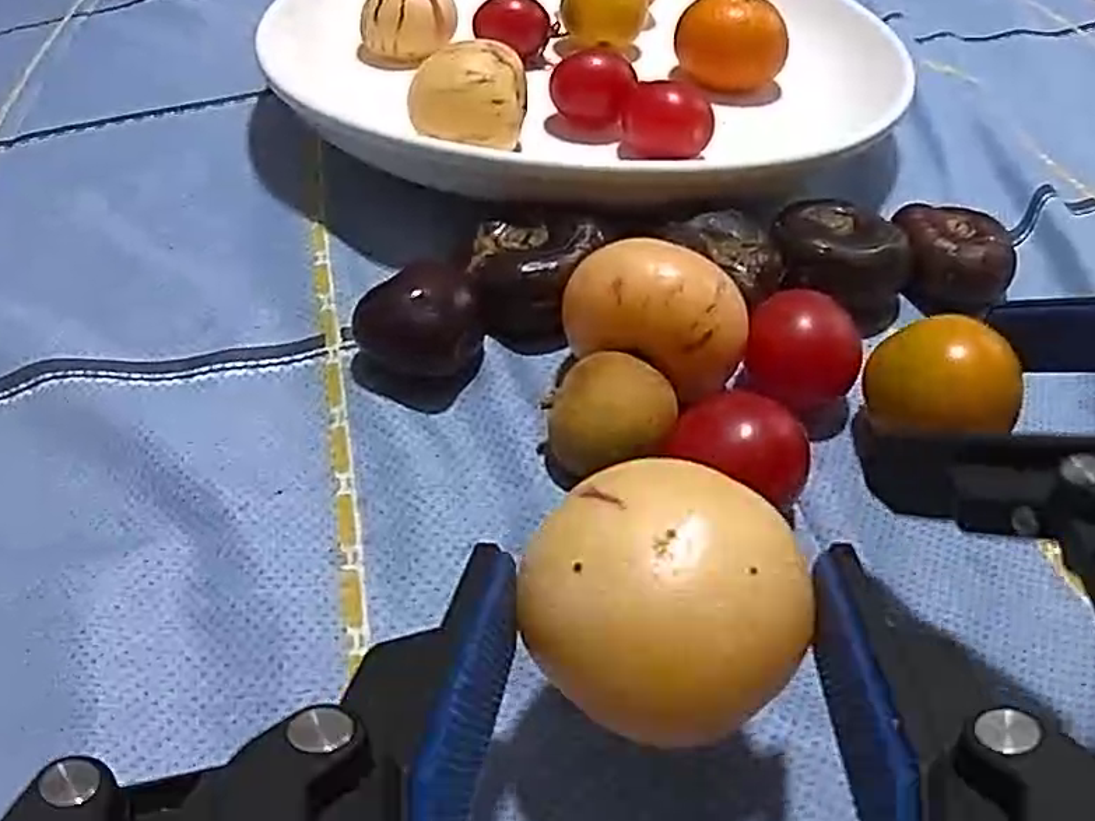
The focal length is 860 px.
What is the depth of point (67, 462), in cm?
17.5
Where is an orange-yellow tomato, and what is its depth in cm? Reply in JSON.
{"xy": [948, 372], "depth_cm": 18.8}
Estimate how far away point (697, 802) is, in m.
0.138
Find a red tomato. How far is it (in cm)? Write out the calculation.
Location: (754, 441)
Edges: (685, 412), (809, 468)
Span in pixels = sqrt((809 - 685)^2 + (468 - 412)^2) = 136 px
True span ≈ 2.9 cm
Depth = focal length * true span / span in pixels = 860 * 2.9 / 136 = 18.3 cm
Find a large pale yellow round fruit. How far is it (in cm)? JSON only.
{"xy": [660, 593], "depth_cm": 10.6}
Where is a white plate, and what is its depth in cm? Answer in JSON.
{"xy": [848, 81], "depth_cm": 33.9}
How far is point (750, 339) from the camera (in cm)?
20.6
